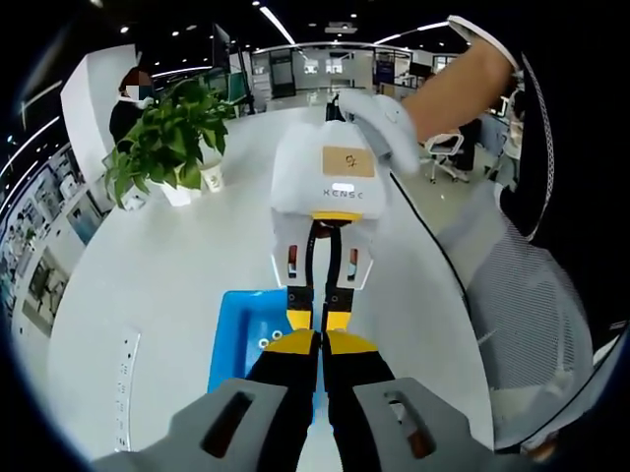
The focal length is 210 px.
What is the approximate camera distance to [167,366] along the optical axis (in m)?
0.215

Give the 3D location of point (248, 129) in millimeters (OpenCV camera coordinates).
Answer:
(-411, -630, 1042)

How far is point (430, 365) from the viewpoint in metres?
0.215

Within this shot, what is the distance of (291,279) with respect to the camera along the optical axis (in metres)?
0.168

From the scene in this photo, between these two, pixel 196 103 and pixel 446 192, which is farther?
pixel 446 192

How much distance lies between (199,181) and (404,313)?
51.1 cm

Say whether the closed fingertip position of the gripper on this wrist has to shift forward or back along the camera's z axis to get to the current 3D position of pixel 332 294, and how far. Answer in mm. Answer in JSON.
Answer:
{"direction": "forward", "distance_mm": 55}

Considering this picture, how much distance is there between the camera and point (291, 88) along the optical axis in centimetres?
433.0

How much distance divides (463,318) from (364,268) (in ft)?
0.754

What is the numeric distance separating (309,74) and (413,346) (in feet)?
18.850

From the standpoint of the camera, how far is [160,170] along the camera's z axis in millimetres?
344

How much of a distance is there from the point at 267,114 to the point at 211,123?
3.716 ft

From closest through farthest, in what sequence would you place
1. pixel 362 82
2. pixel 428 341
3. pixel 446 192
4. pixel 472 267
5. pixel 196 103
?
pixel 428 341
pixel 472 267
pixel 196 103
pixel 446 192
pixel 362 82

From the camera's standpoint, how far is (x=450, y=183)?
1.845 meters

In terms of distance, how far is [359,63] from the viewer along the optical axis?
3.774 meters

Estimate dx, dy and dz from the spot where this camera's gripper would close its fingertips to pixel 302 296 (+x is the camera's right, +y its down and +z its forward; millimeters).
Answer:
(-18, -10, 54)

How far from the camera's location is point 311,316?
173 mm

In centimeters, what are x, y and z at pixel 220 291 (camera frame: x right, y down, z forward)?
(-17.0, 9.2, 32.0)

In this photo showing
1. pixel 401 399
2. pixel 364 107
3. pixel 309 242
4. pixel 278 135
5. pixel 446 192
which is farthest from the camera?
pixel 446 192

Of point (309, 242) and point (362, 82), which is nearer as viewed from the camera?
point (309, 242)

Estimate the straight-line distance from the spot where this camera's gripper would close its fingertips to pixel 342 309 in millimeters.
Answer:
58

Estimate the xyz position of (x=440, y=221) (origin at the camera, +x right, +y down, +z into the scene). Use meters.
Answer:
(0.963, -0.129, 1.458)

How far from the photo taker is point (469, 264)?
30.2 cm

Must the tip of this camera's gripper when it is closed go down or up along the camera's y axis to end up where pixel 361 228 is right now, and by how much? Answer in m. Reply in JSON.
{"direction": "up", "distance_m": 0.066}

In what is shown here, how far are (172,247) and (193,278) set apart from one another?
5.26 inches

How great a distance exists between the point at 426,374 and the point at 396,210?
33.8cm
